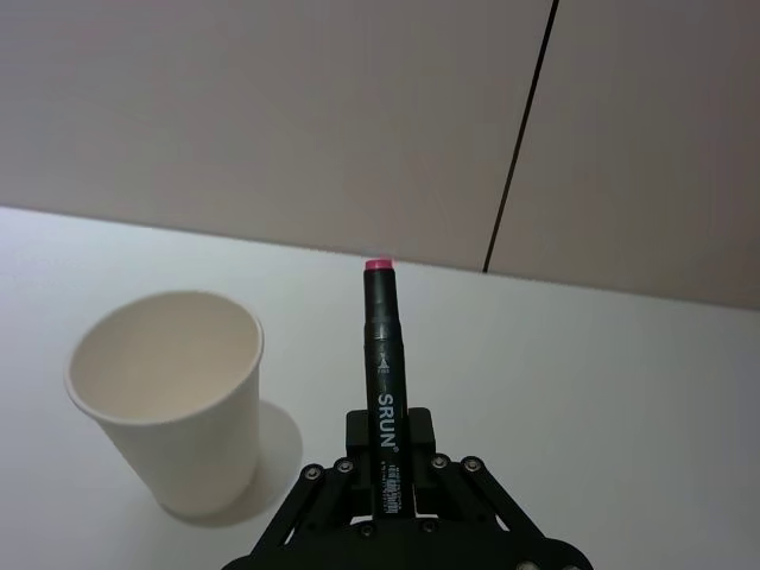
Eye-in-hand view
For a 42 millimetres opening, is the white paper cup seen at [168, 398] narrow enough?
No
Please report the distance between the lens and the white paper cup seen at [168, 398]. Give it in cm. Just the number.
27.7
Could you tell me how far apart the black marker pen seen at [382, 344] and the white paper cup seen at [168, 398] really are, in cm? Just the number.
17.6
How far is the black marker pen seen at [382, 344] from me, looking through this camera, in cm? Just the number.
16.4
